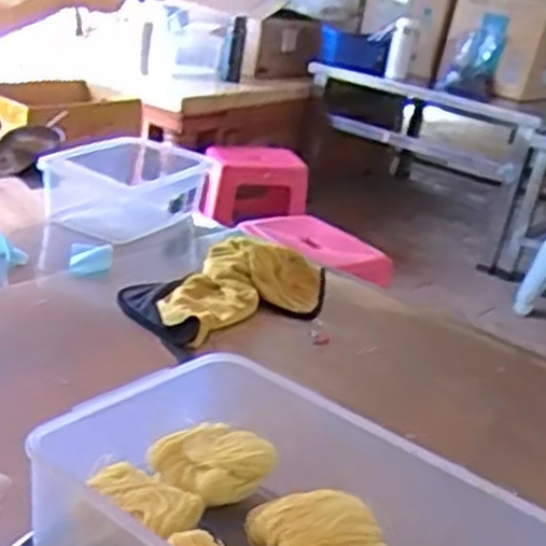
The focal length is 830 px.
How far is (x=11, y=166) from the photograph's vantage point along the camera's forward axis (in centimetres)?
150.2

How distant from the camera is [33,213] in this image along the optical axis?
157.9 cm

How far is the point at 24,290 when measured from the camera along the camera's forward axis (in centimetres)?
109.1

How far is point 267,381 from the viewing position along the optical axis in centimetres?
58.5

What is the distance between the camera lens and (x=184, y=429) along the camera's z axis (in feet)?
1.85

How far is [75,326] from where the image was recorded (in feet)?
3.53

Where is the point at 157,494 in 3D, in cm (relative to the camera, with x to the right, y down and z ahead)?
(-7.2, 13.9, 50.3)

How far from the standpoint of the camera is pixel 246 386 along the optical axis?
58.3 cm

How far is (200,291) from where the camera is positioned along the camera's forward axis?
3.733 feet

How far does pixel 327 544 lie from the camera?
0.49 meters

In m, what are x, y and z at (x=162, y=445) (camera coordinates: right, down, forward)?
(-0.075, 0.116, 0.546)
